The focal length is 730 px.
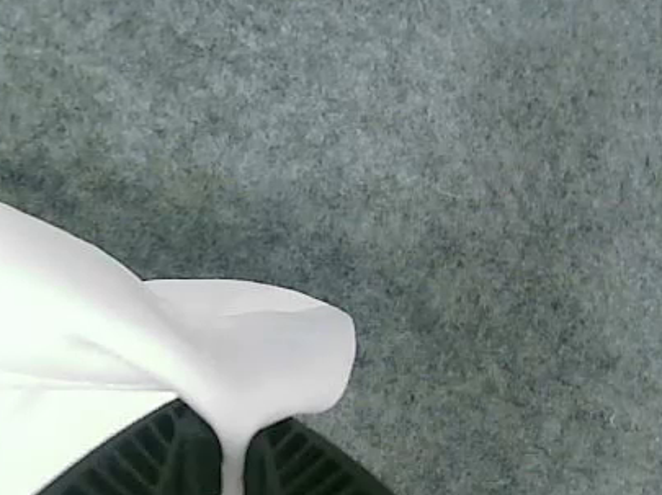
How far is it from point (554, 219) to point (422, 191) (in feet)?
0.171

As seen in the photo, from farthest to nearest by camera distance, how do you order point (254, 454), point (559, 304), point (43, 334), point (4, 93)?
1. point (559, 304)
2. point (4, 93)
3. point (43, 334)
4. point (254, 454)

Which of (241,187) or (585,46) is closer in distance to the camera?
(241,187)

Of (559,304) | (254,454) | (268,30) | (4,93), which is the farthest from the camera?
(559,304)

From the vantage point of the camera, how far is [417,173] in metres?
0.254

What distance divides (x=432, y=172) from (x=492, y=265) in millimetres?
39

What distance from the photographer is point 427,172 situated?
0.255 metres

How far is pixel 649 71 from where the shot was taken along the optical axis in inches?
11.22

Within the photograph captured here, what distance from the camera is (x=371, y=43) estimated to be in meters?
0.251

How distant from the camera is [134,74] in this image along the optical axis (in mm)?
226

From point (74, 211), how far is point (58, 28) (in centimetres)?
5.4

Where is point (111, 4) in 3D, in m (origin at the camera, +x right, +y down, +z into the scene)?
(-0.066, -0.074, 0.224)

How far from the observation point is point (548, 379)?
0.879 feet

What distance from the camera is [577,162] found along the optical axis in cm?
27.4

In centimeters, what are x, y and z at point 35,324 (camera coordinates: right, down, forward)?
(-6.0, 1.5, 14.4)

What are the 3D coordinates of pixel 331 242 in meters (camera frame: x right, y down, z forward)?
(0.000, -0.002, 0.243)

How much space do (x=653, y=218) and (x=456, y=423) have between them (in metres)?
0.108

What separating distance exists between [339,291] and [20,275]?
0.393 feet

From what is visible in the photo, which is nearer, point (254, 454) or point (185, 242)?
point (254, 454)

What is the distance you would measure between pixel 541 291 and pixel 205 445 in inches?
7.11

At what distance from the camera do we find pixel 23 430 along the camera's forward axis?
17.3cm

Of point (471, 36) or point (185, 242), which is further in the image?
point (471, 36)

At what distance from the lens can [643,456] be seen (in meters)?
0.280
